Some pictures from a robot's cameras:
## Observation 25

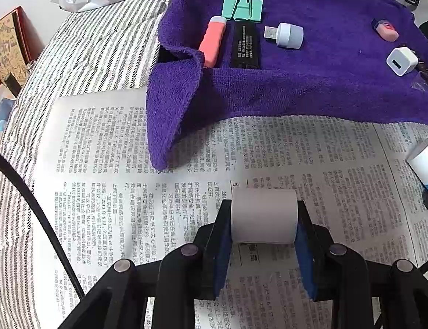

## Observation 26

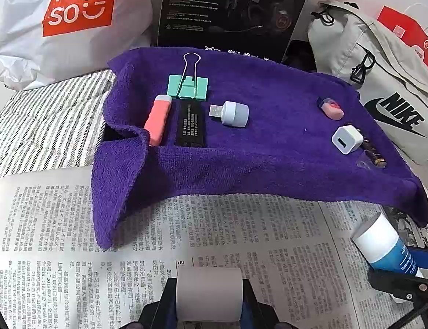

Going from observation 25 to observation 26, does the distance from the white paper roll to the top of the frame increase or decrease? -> increase
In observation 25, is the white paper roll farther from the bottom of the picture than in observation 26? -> yes
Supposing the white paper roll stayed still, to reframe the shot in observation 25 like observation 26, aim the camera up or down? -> up
